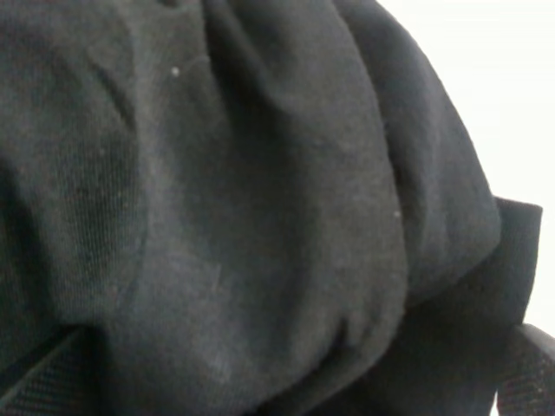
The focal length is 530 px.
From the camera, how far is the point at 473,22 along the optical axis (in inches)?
5.07

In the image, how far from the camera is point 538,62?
0.133 metres

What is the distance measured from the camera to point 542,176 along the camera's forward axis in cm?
14.4

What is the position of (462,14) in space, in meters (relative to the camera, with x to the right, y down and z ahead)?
(0.044, -0.047, 0.128)

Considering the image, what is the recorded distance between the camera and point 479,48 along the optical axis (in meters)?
0.130

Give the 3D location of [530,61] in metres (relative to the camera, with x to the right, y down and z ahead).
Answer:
(0.062, -0.037, 0.132)

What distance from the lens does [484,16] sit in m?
0.128

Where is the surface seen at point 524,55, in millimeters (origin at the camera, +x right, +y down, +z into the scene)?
(60, -38, 132)

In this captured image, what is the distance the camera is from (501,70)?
13.2 cm

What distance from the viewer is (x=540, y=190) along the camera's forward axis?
146mm

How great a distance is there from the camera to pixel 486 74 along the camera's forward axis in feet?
0.435

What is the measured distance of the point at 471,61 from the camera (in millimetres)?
131
